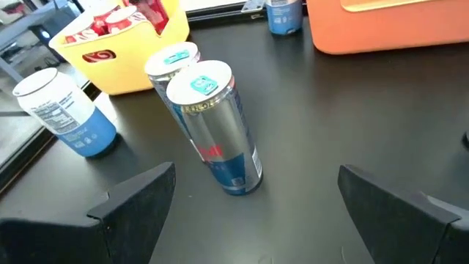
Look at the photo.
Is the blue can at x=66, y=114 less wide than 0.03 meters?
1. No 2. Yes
1
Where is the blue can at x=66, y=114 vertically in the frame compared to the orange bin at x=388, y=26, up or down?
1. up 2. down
2
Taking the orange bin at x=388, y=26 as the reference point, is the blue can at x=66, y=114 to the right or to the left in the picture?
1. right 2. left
2
